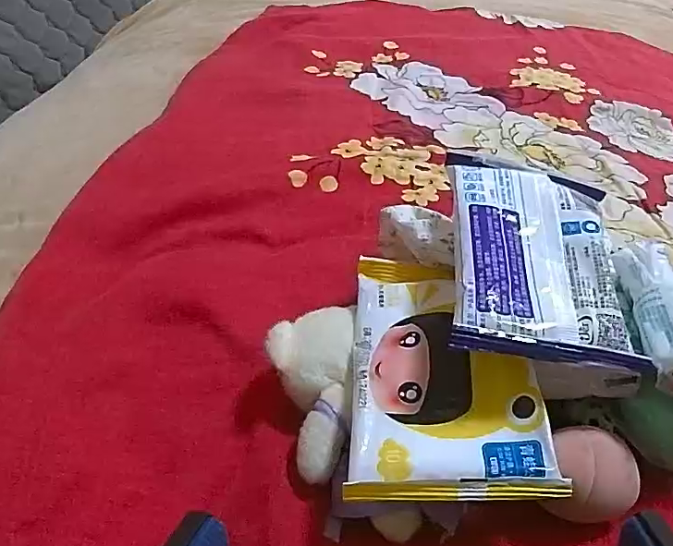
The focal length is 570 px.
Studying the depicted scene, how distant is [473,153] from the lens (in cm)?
42.1

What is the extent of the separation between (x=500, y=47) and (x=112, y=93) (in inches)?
17.19

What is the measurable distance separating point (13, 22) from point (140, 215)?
0.432m

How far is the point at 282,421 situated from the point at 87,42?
71.2cm

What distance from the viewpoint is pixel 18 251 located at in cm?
33.8

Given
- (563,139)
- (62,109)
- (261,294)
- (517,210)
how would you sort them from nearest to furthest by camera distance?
(517,210)
(261,294)
(563,139)
(62,109)

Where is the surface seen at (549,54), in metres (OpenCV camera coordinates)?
(0.244, -0.273, 0.618)

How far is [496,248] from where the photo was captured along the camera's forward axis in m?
0.207

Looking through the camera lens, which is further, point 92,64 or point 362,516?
point 92,64

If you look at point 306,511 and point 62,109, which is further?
point 62,109

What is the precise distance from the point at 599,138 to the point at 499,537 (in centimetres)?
40.3

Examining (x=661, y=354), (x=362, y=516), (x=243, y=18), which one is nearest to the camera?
(x=661, y=354)

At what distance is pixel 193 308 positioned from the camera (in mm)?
284

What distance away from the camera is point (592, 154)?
442 mm

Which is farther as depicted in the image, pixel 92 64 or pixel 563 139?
pixel 92 64

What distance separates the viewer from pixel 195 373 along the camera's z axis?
254mm

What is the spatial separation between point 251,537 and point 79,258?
0.205 meters

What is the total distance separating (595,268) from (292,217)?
197 millimetres

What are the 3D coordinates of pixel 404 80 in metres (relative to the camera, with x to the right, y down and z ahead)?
(0.062, -0.193, 0.542)

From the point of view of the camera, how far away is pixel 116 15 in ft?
2.561

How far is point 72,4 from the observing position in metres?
0.668

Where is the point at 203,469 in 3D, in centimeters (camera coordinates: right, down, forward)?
(-5.6, 7.8, 21.9)

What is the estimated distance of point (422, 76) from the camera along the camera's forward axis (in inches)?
21.82
